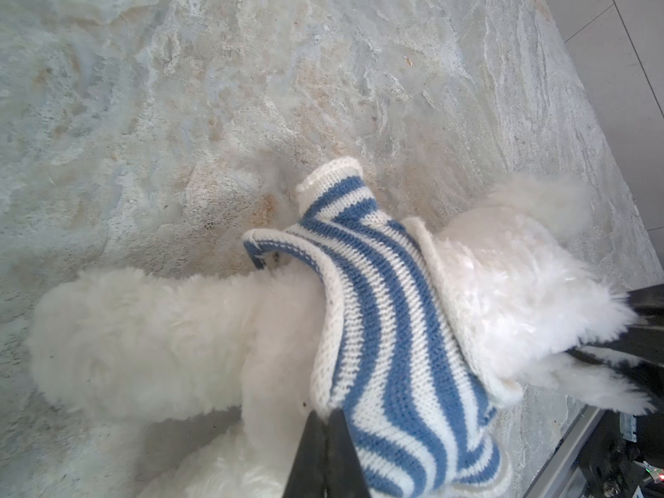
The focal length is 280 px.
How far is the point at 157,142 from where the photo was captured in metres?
0.19

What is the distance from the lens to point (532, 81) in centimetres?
39.9

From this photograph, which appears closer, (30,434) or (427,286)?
(427,286)

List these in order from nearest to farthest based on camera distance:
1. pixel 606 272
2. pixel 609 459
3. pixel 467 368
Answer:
pixel 467 368 < pixel 609 459 < pixel 606 272

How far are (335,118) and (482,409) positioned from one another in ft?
0.75

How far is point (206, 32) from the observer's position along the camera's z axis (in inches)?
8.66

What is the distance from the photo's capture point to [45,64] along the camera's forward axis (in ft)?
0.56

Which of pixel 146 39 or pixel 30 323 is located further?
pixel 146 39

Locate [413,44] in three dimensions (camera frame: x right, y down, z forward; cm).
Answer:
(8.7, -20.5, 31.6)

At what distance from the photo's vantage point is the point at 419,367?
10.2 cm

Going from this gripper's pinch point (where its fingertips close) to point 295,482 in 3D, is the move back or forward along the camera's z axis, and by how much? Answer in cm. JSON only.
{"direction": "back", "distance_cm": 3.0}

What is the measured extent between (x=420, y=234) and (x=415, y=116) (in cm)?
21.1

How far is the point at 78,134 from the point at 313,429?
0.21 meters

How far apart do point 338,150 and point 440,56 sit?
189 millimetres

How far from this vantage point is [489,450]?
0.440 feet

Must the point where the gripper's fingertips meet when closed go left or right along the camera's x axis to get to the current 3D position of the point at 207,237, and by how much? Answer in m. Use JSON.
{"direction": "left", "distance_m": 0.082}

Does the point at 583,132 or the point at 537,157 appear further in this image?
the point at 583,132

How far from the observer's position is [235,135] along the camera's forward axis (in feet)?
0.70

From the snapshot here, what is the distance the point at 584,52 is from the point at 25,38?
703mm

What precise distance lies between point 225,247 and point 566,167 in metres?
0.45

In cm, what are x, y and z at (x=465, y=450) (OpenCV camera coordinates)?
(5.6, 8.0, 11.5)

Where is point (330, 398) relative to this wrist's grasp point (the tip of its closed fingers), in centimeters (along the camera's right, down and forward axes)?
(0.3, -1.0, -0.3)

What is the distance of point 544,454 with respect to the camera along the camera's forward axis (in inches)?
10.88

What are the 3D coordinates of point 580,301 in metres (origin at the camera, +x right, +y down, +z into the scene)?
(0.116, 0.023, 0.132)

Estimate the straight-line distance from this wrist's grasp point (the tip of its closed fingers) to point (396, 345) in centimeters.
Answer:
3.7

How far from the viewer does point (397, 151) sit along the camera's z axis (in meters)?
0.28

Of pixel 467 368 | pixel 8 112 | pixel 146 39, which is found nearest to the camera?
pixel 467 368
